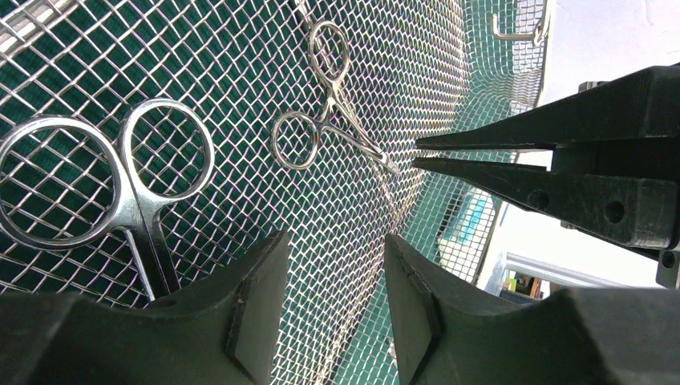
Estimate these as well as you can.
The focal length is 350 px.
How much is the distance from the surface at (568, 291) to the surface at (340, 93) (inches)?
Roughly 6.3 in.

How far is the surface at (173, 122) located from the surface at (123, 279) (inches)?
Roughly 2.1 in.

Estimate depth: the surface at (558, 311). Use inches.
Roughly 1.4 in.

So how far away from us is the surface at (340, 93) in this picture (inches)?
Roughly 7.2 in.

